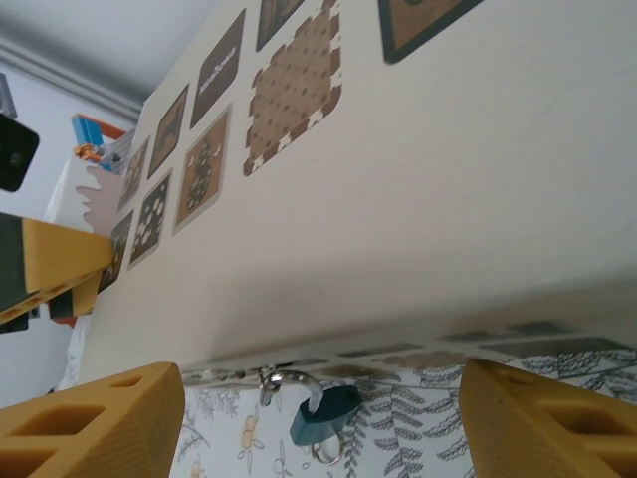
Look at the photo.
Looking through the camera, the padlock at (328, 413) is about 15 cm away.
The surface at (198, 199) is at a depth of 13 cm.
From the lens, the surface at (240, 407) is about 23 cm away.
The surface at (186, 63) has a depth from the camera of 20 cm.
